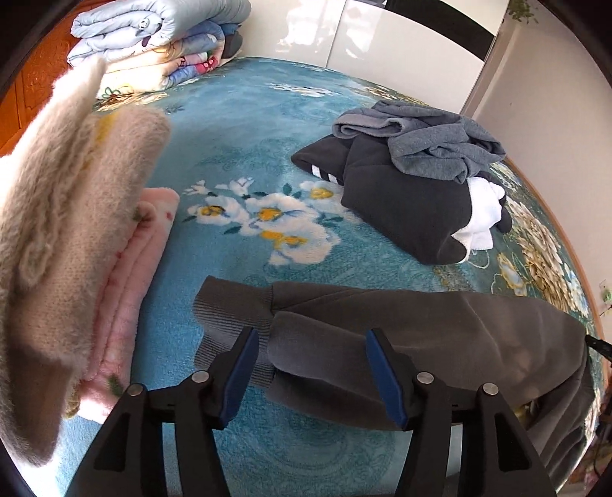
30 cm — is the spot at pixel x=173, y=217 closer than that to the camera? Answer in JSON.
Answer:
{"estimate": true}
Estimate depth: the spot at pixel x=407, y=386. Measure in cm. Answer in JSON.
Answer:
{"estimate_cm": 7.1}
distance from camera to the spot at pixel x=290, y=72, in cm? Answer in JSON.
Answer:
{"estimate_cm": 72.0}
